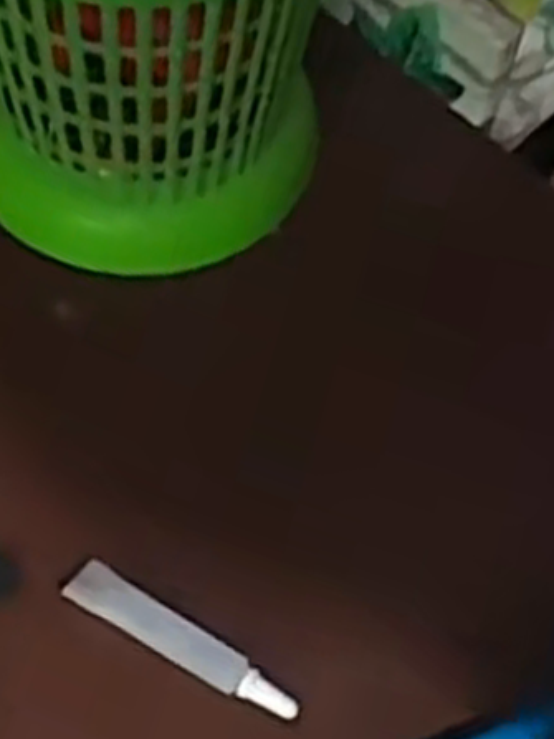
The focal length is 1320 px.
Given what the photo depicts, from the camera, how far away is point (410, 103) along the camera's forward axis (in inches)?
18.27

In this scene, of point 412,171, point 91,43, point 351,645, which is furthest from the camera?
point 412,171

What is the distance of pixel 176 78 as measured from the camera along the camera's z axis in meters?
0.341

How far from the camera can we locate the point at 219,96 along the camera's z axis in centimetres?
35.8

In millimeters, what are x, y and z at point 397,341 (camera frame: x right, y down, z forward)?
(38, -9, 423)

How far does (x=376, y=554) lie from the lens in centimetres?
39.1

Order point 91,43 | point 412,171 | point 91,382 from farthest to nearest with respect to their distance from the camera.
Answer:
point 412,171
point 91,382
point 91,43

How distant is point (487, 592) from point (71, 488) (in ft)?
0.401

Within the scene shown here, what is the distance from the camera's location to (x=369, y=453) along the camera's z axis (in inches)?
16.00

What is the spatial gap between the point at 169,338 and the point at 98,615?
0.095 metres

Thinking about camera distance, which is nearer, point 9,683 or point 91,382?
point 9,683

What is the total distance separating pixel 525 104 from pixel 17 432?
0.240 m

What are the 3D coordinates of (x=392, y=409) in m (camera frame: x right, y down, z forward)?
(0.035, 0.012, 0.412)

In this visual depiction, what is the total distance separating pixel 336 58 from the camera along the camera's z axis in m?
0.474

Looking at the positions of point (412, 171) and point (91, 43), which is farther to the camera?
point (412, 171)

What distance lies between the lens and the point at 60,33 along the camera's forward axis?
32.8 centimetres

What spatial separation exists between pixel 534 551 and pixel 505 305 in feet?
0.253

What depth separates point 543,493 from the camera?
406 mm

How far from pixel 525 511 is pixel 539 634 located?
0.039 meters

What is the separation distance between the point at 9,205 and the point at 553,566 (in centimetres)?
20.0

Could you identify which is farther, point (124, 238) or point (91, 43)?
point (124, 238)

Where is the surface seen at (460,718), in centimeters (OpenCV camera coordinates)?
(4.8, 9.0, 35.7)

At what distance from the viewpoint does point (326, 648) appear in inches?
14.33
